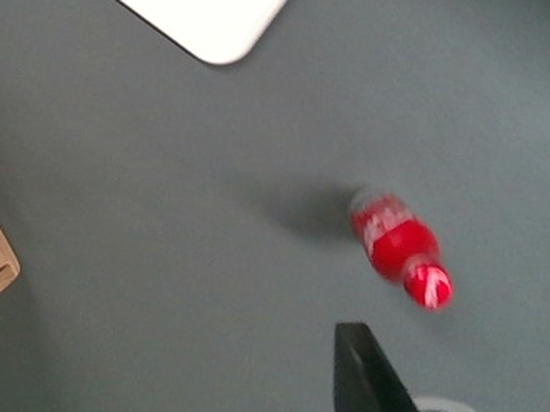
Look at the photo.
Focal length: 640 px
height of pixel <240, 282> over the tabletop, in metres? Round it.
0.00
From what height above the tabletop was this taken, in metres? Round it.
0.60
